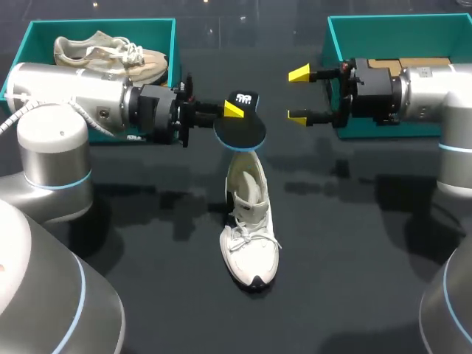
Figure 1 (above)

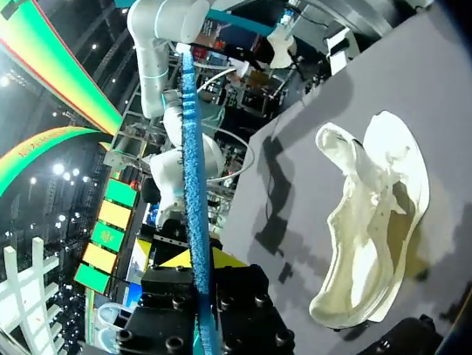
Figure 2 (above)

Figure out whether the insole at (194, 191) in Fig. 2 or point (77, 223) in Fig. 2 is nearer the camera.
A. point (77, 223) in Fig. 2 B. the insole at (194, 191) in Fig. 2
B
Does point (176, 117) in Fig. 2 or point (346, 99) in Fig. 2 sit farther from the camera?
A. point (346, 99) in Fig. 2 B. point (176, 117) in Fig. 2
B
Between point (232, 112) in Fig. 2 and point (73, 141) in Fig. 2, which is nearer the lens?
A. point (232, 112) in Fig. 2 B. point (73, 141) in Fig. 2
A
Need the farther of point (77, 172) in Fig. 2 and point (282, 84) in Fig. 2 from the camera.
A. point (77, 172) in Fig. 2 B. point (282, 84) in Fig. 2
A
